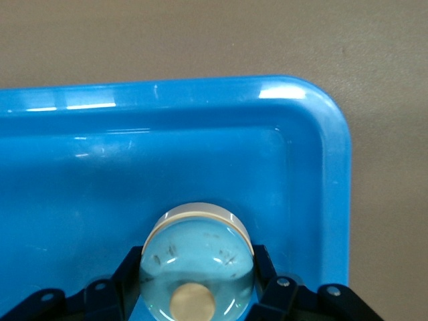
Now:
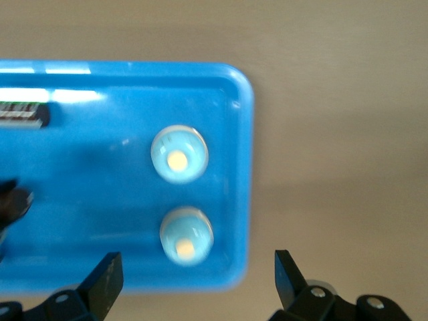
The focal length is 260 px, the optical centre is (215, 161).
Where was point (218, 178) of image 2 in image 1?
hidden
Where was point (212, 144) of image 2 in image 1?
[262, 229]
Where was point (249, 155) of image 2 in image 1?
[346, 262]
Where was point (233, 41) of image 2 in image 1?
[296, 36]
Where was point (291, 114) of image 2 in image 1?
[417, 167]
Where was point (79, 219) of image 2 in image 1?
out of view
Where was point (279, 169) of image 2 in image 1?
[395, 272]
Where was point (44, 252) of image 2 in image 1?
out of view
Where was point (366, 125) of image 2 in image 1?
out of view
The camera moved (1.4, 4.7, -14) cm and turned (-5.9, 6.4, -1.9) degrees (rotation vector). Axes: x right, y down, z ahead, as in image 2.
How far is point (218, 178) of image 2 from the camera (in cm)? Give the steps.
In image 1: hidden, so can't triangulate
Estimated depth: about 31.9 cm
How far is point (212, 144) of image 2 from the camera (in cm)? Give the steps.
In image 1: (262, 229)
Lens distortion: small
With the camera's turn undone = (262, 229) rotated by (5.9, -6.4, 1.9) degrees = (230, 201)
Parallax in y = 201 - 144 = 57 px
Pixels from centre = 201 - 161 = 40 px
Depth = (focal length * move down - pixels from centre * move ahead) / parallax = (260 * 4.7 - 40 * (-14)) / 57 = (1222 - (-560)) / 57 = 1782 / 57 = 31.3 cm
